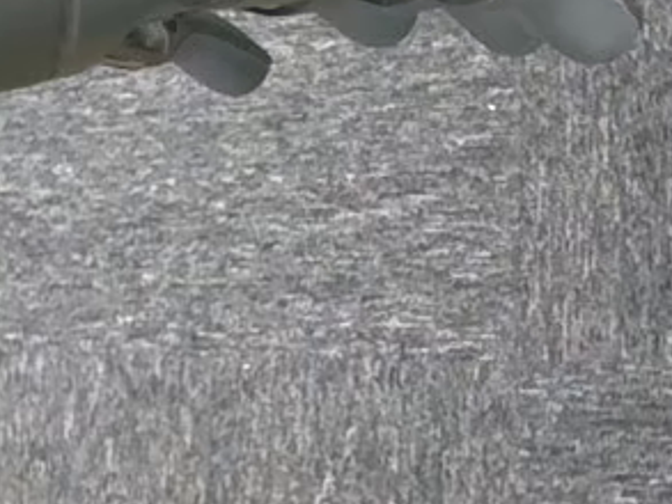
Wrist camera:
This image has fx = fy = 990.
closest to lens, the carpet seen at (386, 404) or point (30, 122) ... The carpet seen at (386, 404).
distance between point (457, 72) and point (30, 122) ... 0.378 m.
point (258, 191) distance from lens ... 0.794 m.
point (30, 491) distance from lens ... 0.808 m.
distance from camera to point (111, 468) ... 0.788 m.
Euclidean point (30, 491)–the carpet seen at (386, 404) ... 0.306 m.
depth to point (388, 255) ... 0.746 m.
